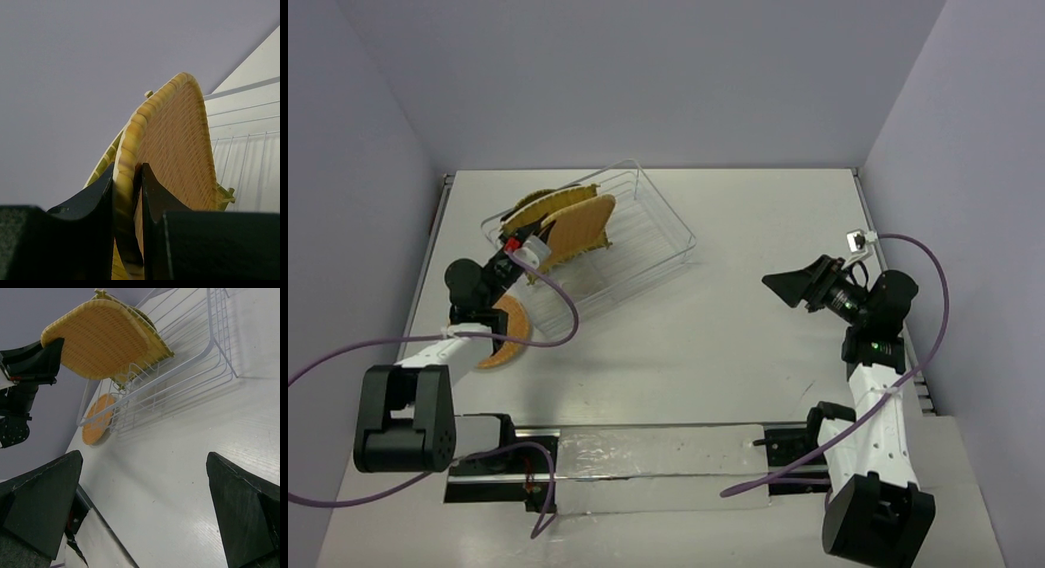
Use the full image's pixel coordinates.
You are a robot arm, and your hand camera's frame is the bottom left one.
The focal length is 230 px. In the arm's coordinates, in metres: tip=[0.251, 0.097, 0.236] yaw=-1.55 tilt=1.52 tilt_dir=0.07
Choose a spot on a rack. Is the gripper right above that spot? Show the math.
Rack: at (205, 352)
Where the gripper would land: (278, 517)
Offset right in the picture ≈ 0.006 m (as if seen from straight overhead; perspective puts the point's pixel left of the landing spot)
Offset up in the picture ≈ 0.206 m
Picture right, in the arm's axes = (cos(yaw), sin(yaw)) = (cos(-1.55), sin(-1.55)) = (0.021, -1.000)
Picture up, in the arm's axes = (-sin(yaw), cos(yaw)) = (1.000, 0.021)
Move = offset right × picture right + offset up × picture up = 0.006 × (0.021, -1.000) + 0.206 × (1.000, 0.021) = (0.206, -0.002) m
New position = tip + move = (0.251, 0.097) + (0.206, -0.002) = (0.457, 0.095) m
Distance to move = √(0.206² + (-0.002)²) = 0.206 m
Lined up (within 0.02 m)? 0.206 ≥ 0.02, so no
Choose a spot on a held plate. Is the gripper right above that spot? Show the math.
Held plate: at (102, 337)
Where the gripper would land: (278, 517)
Offset right in the picture ≈ -0.172 m
Offset up in the picture ≈ 0.355 m
Picture right, in the arm's axes = (cos(yaw), sin(yaw)) = (cos(-1.55), sin(-1.55)) = (0.021, -1.000)
Picture up, in the arm's axes = (-sin(yaw), cos(yaw)) = (1.000, 0.021)
Move = offset right × picture right + offset up × picture up = -0.172 × (0.021, -1.000) + 0.355 × (1.000, 0.021) = (0.351, 0.179) m
New position = tip + move = (0.251, 0.097) + (0.351, 0.179) = (0.602, 0.276) m
Distance to move = √(0.351² + 0.179²) = 0.394 m
Lined up (within 0.02 m)? 0.394 ≥ 0.02, so no
